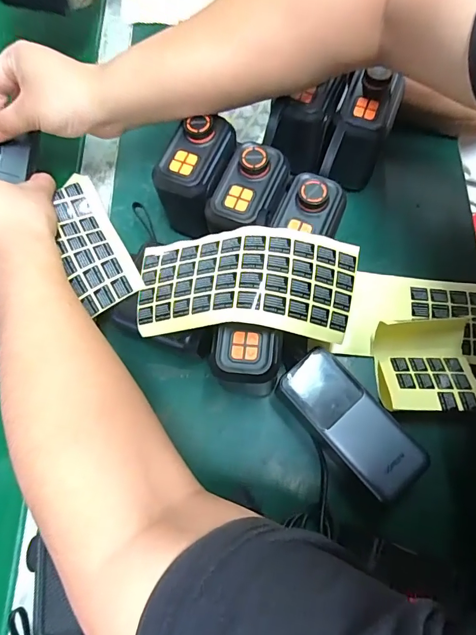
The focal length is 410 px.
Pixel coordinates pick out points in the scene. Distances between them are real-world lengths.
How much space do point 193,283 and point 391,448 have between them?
0.209 metres

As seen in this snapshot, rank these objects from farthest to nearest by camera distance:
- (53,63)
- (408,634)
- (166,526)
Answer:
(53,63)
(166,526)
(408,634)

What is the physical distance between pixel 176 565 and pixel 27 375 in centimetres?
13.6

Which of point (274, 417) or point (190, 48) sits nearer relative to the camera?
point (190, 48)

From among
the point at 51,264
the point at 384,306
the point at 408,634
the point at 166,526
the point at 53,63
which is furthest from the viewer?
the point at 384,306

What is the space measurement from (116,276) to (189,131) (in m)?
0.143

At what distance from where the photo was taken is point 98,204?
39.9 centimetres

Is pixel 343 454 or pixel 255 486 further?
pixel 255 486

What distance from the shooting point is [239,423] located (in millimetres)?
378

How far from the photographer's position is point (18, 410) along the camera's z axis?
0.229 m

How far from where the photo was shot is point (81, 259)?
14.45 inches

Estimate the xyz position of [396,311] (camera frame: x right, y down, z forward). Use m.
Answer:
(0.160, -0.006, 0.395)

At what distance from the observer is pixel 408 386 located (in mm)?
354

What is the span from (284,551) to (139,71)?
351 millimetres

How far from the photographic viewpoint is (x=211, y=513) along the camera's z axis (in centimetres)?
20.9

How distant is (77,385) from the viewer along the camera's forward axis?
23.1 centimetres

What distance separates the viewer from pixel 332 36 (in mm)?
302

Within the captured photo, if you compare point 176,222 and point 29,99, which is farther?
point 176,222

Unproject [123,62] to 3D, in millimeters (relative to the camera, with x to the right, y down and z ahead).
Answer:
(-90, -203, 334)

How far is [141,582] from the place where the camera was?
0.166 metres

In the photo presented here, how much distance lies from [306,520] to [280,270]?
0.692 ft

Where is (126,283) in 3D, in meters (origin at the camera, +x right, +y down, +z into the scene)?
(-0.095, -0.029, 0.360)

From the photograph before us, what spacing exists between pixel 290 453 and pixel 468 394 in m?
0.167
